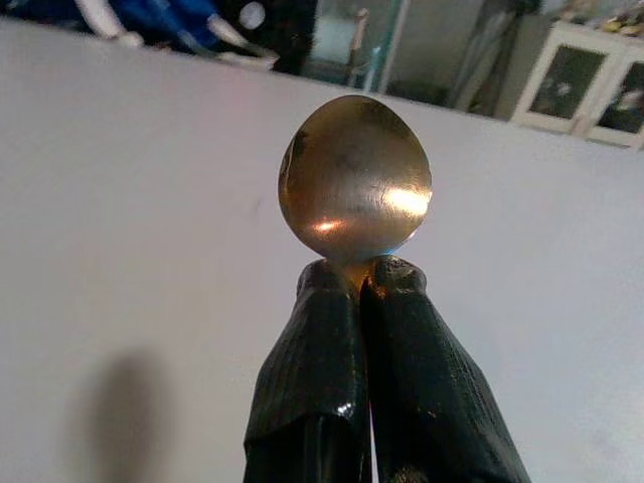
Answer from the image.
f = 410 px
**Say the depth of point column 364, row 146. No need to be exact. Answer in a sentence.**
I'd say 108 millimetres.

**What's the camera's distance to point column 397, row 294? No need to be exact. Tell me briefly.**
Roughly 79 millimetres.

**Which is the closer of the two, point column 66, row 456 or point column 388, row 255? Answer in a sentence.**
Point column 388, row 255 sits closer.

**Need the closer of point column 371, row 204 and point column 456, row 384 to the camera. Answer in a sentence.**
The nearer one is point column 456, row 384.

